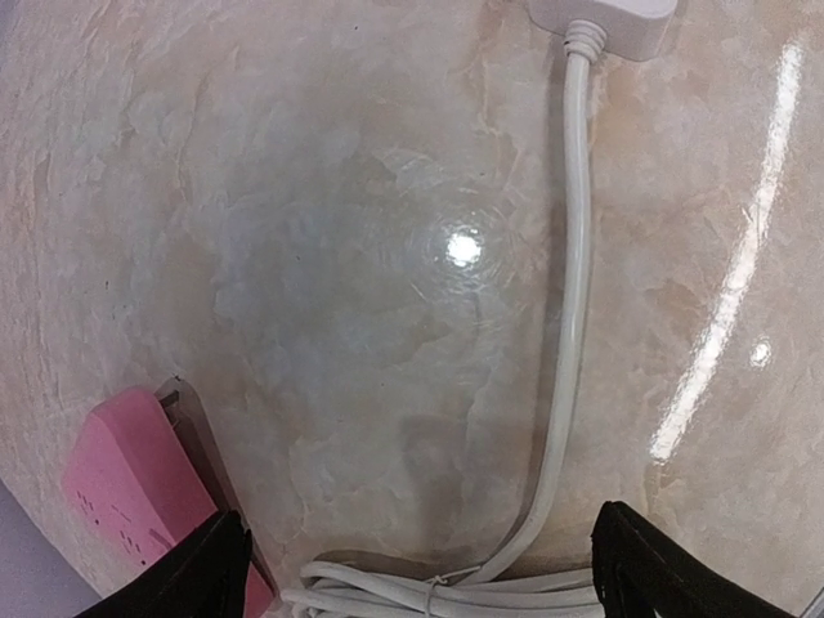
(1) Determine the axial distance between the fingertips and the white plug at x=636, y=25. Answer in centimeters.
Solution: 7.0 centimeters
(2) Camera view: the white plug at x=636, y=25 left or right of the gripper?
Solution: right
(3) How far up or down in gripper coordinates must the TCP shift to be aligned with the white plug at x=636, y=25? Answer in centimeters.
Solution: up by 11.7 centimeters
